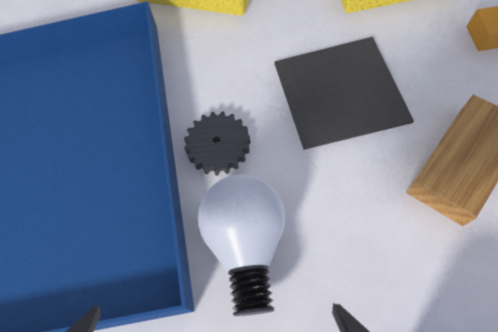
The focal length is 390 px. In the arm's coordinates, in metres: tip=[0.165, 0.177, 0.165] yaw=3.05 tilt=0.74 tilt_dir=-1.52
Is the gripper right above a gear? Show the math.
Gear: at (213, 151)
Where the gripper would land if lowered straight down: (234, 318)
Error right in the picture ≈ -0.012 m
Error up in the picture ≈ 0.117 m
Picture right, in the arm's axes = (cos(yaw), sin(yaw)) = (cos(3.05), sin(3.05)) = (-0.996, 0.091)
Picture up, in the arm's axes = (-sin(yaw), cos(yaw)) = (-0.091, -0.996)
Move = error right × picture right + error up × picture up = -0.012 × (-0.996, 0.091) + 0.117 × (-0.091, -0.996) = (0.001, -0.118) m
New position = tip + move = (0.165, 0.177) + (0.001, -0.118) = (0.166, 0.059) m
Length of the move = √(0.001² + (-0.118)²) = 0.118 m
Lined up (within 0.02 m)? 0.118 ≥ 0.02, so no
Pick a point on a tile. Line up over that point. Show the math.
Tile: at (341, 93)
Where the gripper would land if lowered straight down: (234, 318)
Error right in the picture ≈ 0.090 m
Error up in the picture ≈ 0.165 m
Picture right, in the arm's axes = (cos(yaw), sin(yaw)) = (cos(3.05), sin(3.05)) = (-0.996, 0.091)
Picture up, in the arm's axes = (-sin(yaw), cos(yaw)) = (-0.091, -0.996)
Move = error right × picture right + error up × picture up = 0.090 × (-0.996, 0.091) + 0.165 × (-0.091, -0.996) = (-0.105, -0.156) m
New position = tip + move = (0.165, 0.177) + (-0.105, -0.156) = (0.060, 0.021) m
Length of the move = √((-0.105)² + (-0.156)²) = 0.188 m
Lined up to begin with (within 0.02 m)? 0.188 ≥ 0.02, so no
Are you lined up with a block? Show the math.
Block: at (469, 160)
Where the gripper would land if lowered straight down: (234, 318)
Error right in the picture ≈ 0.160 m
Error up in the picture ≈ 0.094 m
Picture right, in the arm's axes = (cos(yaw), sin(yaw)) = (cos(3.05), sin(3.05)) = (-0.996, 0.091)
Picture up, in the arm's axes = (-sin(yaw), cos(yaw)) = (-0.091, -0.996)
Move = error right × picture right + error up × picture up = 0.160 × (-0.996, 0.091) + 0.094 × (-0.091, -0.996) = (-0.168, -0.079) m
New position = tip + move = (0.165, 0.177) + (-0.168, -0.079) = (-0.003, 0.098) m
Length of the move = √((-0.168)² + (-0.079)²) = 0.186 m
Lined up (within 0.02 m)? 0.186 ≥ 0.02, so no
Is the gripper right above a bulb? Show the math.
Bulb: at (243, 236)
Where the gripper would land if lowered straight down: (234, 318)
Error right in the picture ≈ 0.011 m
Error up in the picture ≈ 0.042 m
Picture right, in the arm's axes = (cos(yaw), sin(yaw)) = (cos(3.05), sin(3.05)) = (-0.996, 0.091)
Picture up, in the arm's axes = (-sin(yaw), cos(yaw)) = (-0.091, -0.996)
Move = error right × picture right + error up × picture up = 0.011 × (-0.996, 0.091) + 0.042 × (-0.091, -0.996) = (-0.015, -0.041) m
New position = tip + move = (0.165, 0.177) + (-0.015, -0.041) = (0.150, 0.136) m
Length of the move = √((-0.015)² + (-0.041)²) = 0.044 m
Lined up (within 0.02 m)? 0.044 ≥ 0.02, so no
